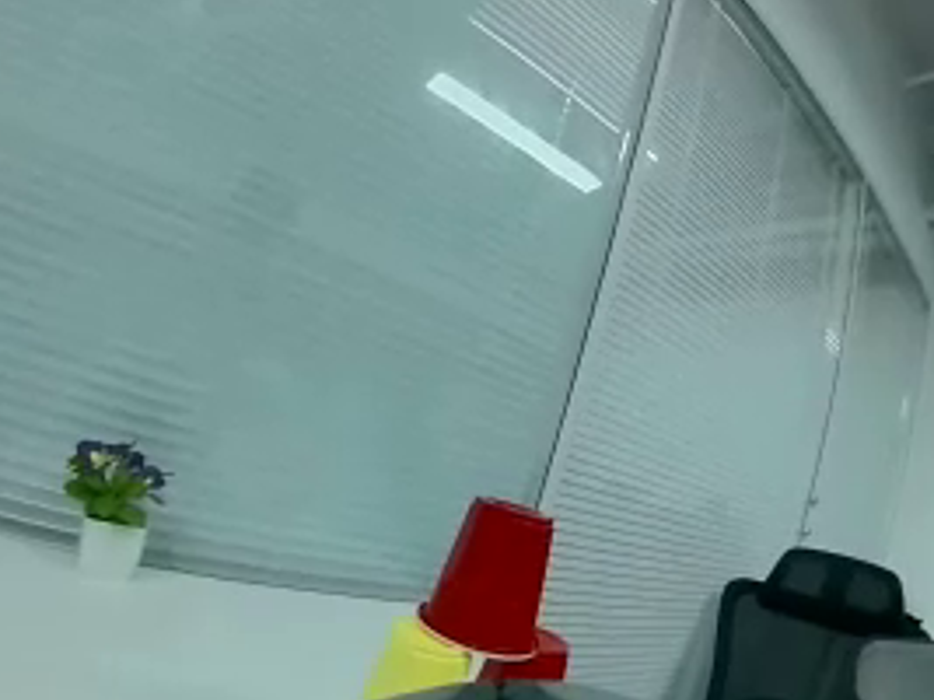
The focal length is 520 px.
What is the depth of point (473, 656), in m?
0.269
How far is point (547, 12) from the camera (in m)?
0.805
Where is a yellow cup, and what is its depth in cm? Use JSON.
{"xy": [421, 659], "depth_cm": 25.5}
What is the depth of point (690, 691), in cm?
130.8
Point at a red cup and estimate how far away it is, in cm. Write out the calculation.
Location: (484, 603)
Edge pixels: (449, 559), (540, 596)
Size in pixels = sqrt((540 - 449)^2 + (596 - 559)^2) = 98 px
Actual size ≈ 5.5 cm
Distance from the camera = focal length * actual size / size in pixels = 520 * 5.5 / 98 = 29.2 cm
